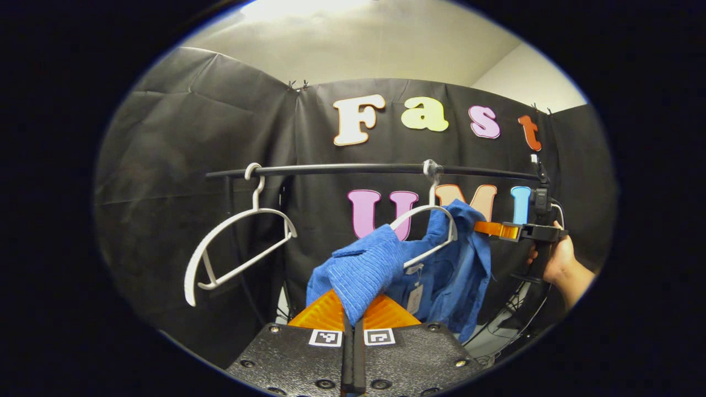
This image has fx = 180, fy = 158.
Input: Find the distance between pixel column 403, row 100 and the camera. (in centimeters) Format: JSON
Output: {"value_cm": 73.1}
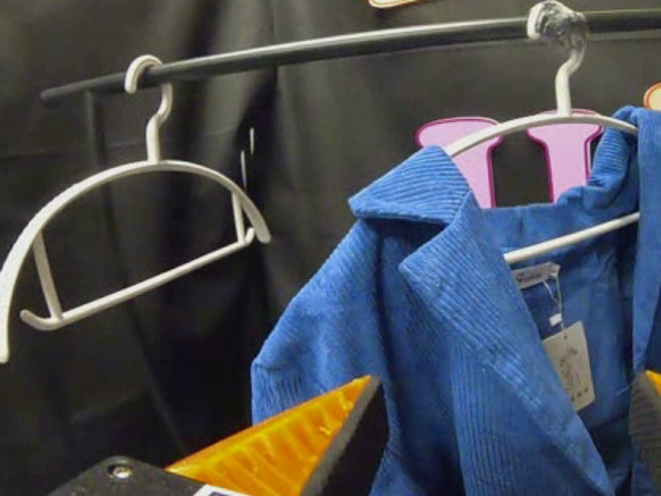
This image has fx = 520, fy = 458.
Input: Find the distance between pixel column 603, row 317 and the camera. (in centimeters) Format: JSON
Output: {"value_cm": 34.5}
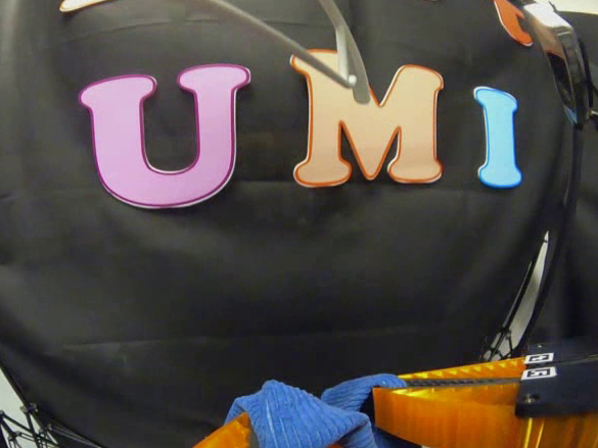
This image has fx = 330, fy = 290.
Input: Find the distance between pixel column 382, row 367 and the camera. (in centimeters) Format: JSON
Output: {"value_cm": 71.2}
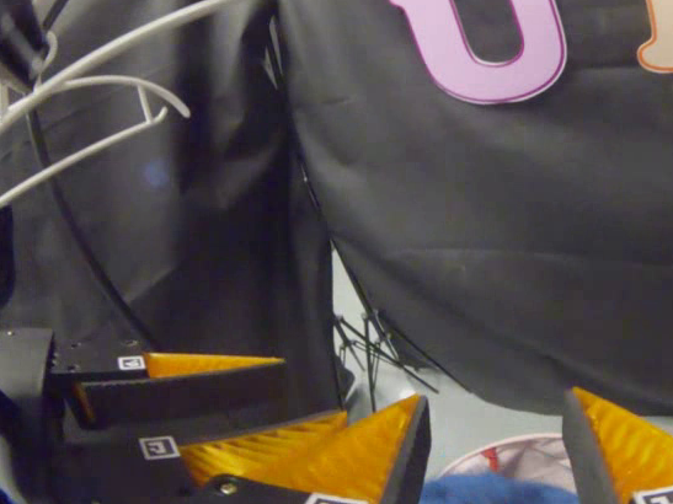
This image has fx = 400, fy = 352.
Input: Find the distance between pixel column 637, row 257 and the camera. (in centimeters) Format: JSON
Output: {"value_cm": 48.7}
